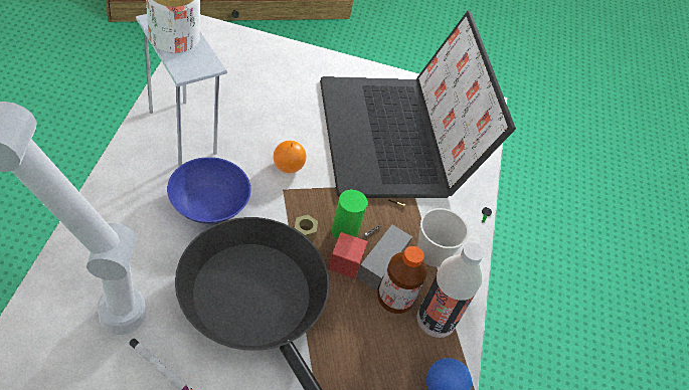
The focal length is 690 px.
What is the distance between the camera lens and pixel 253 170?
127.3cm

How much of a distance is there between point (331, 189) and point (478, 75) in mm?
344

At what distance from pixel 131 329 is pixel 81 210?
0.265 meters

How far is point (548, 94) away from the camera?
2564mm

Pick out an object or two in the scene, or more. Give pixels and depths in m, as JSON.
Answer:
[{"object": "bowl", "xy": [208, 190], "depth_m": 1.223}, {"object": "block", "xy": [381, 256], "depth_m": 1.151}, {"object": "cylinder", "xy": [349, 213], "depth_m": 1.143}, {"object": "bottle", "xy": [452, 291], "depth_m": 1.018}]

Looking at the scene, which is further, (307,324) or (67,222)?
(307,324)

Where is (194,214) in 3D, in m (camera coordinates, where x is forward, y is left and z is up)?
(1.185, 0.258, -0.034)

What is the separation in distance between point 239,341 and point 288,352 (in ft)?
0.290

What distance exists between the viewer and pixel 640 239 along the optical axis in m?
2.196

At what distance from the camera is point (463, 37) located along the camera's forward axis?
1.353 metres

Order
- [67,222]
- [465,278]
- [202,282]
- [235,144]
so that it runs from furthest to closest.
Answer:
[235,144]
[202,282]
[465,278]
[67,222]

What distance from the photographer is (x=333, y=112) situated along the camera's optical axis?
1.384 meters

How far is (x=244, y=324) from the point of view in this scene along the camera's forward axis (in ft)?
3.527

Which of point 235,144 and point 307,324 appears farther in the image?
point 235,144

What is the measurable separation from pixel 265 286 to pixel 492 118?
0.492m

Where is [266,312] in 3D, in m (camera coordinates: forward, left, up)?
(1.094, 0.124, -0.185)

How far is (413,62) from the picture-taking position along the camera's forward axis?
100.62 inches

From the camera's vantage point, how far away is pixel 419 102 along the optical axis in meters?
1.443
